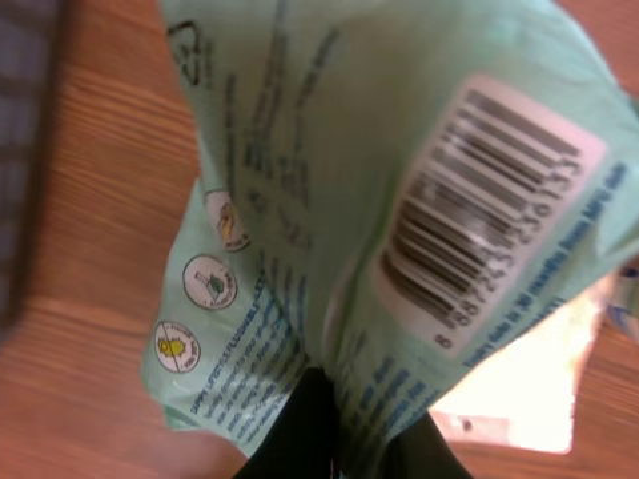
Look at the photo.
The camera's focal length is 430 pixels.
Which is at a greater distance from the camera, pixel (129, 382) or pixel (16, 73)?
In this photo, of pixel (129, 382) and pixel (16, 73), the more distant one is pixel (129, 382).

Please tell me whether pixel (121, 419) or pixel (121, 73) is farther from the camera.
Measured from the camera, the farther of pixel (121, 419) and pixel (121, 73) is pixel (121, 419).

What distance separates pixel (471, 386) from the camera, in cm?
The camera is separated from pixel (471, 386) by 32.2 cm.

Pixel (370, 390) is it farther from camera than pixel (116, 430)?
No.

